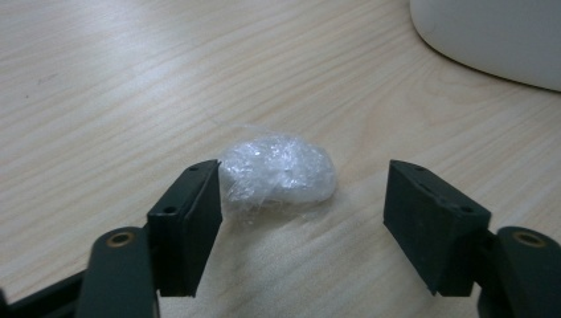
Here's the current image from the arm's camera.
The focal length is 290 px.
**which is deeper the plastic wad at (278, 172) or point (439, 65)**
point (439, 65)

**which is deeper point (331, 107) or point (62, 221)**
point (331, 107)

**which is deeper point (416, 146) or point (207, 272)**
point (416, 146)

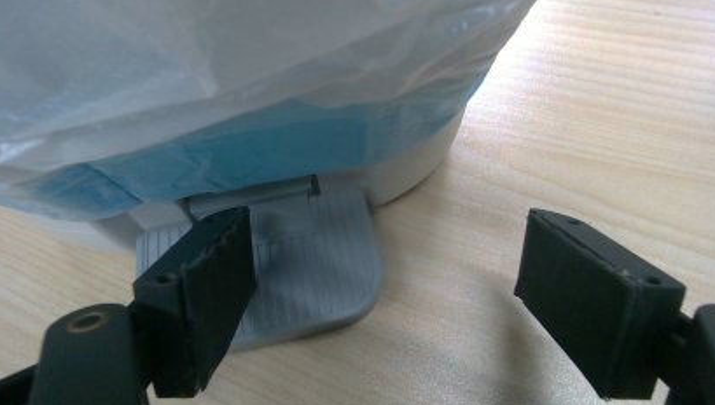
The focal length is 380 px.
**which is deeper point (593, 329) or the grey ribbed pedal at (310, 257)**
the grey ribbed pedal at (310, 257)

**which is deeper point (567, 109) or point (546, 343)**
point (567, 109)

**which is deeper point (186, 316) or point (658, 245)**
point (658, 245)

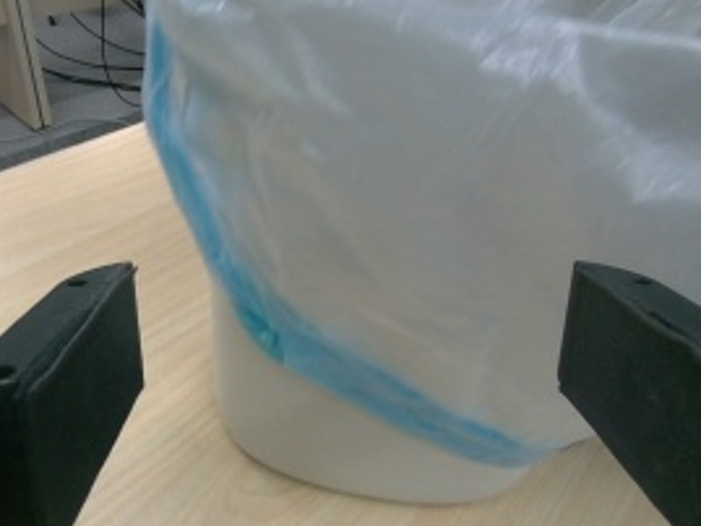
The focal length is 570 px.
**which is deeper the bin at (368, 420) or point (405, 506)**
point (405, 506)

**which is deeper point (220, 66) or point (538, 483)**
point (538, 483)

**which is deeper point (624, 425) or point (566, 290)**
point (566, 290)

